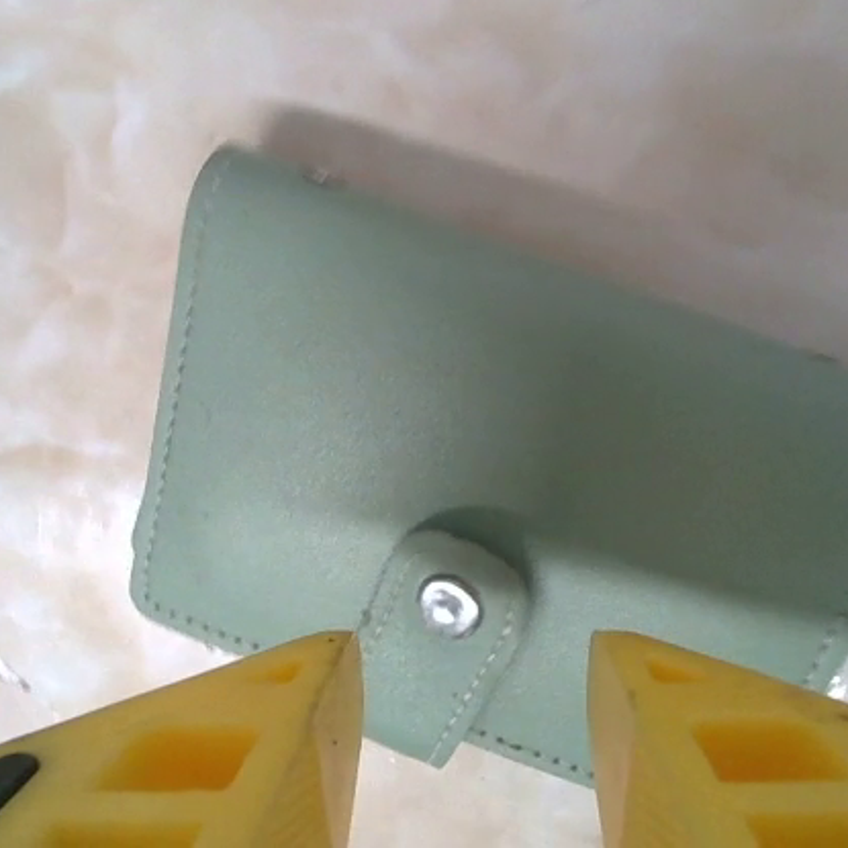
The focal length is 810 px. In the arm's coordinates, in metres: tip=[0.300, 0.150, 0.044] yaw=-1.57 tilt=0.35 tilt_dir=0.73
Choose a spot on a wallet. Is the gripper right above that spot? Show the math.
Wallet: pixel (438, 440)
Where the gripper would land: (507, 598)
Offset right in the picture ≈ -0.010 m
Offset up in the picture ≈ 0.022 m
Picture right, in the arm's axes = (cos(yaw), sin(yaw)) = (cos(-1.57), sin(-1.57)) = (0.001, -1.000)
Picture up, in the arm's axes = (-sin(yaw), cos(yaw)) = (1.000, 0.001)
Move = offset right × picture right + offset up × picture up = -0.010 × (0.001, -1.000) + 0.022 × (1.000, 0.001) = (0.022, 0.010) m
New position = tip + move = (0.300, 0.150) + (0.022, 0.010) = (0.322, 0.160) m
Distance to move = √(0.022² + 0.010²) = 0.024 m
Lined up (within 0.02 m)? 0.024 ≥ 0.02, so no
